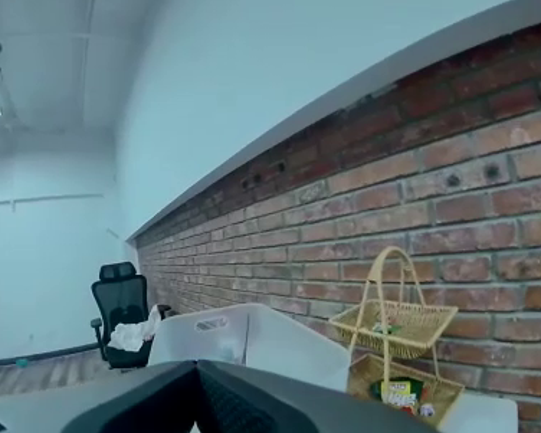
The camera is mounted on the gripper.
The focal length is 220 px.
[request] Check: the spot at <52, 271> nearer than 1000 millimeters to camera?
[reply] No.
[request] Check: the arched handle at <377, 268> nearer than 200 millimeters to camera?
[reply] No.
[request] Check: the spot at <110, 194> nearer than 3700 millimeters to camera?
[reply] Yes.
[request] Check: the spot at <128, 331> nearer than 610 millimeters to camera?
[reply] No.
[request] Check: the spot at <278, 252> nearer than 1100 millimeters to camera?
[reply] Yes.
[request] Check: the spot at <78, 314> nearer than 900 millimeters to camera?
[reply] No.
